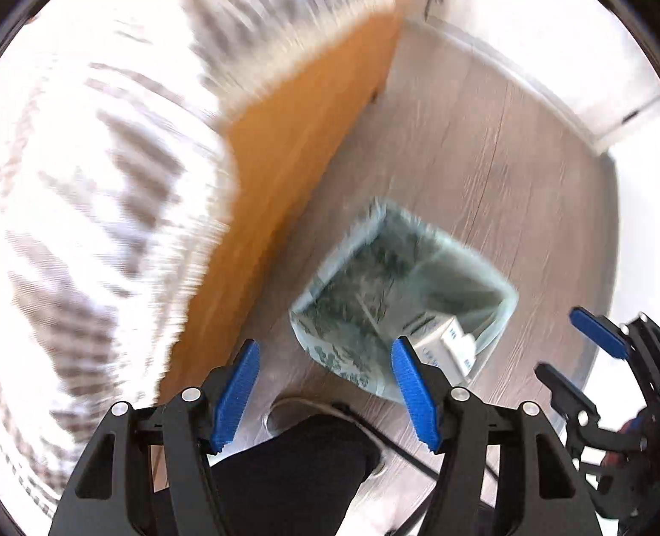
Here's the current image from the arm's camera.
Operator: So how much further back is the spot at [499, 125] than the spot at [245, 360], then? Answer in a sentence.
Robot: With the spot at [245, 360] set to zero depth, the spot at [499, 125] sits at 47.5 cm.
Operator: Distance of the spot at [247, 254] from the lens? Answer in a sentence.
Robot: Looking through the camera, the spot at [247, 254] is about 28.1 cm away.
Operator: quick check: the spot at [387, 289] or the spot at [187, 245] closer to cam? Answer in a sentence.
Robot: Comparing the spot at [387, 289] with the spot at [187, 245], the nearer to the camera is the spot at [187, 245].
